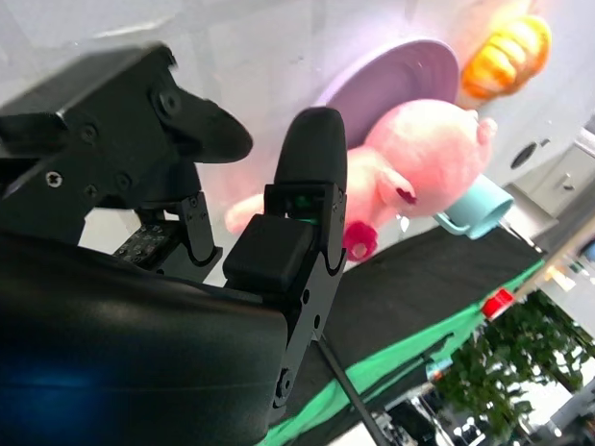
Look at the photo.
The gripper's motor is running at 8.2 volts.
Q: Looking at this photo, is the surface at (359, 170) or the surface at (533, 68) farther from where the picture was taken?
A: The surface at (533, 68), by depth.
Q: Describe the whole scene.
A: A black robotic gripper reaches over a pale, shiny tabletop holding a soft toy, a plate, a mug and a ridged bread-like item. Beyond the table are a dark surface edged with green fabric, a leafy plant and some blurred clutter. The view is tilted, so the room appears at an angle.
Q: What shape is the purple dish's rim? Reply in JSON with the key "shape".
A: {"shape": "round"}
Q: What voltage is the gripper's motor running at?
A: The gripper's motor is running at 8.2 volts.
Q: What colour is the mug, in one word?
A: Blue
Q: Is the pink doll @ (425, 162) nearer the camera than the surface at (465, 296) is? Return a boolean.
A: true
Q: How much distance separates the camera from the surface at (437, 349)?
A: It's roughly 44.5 in from the lens.
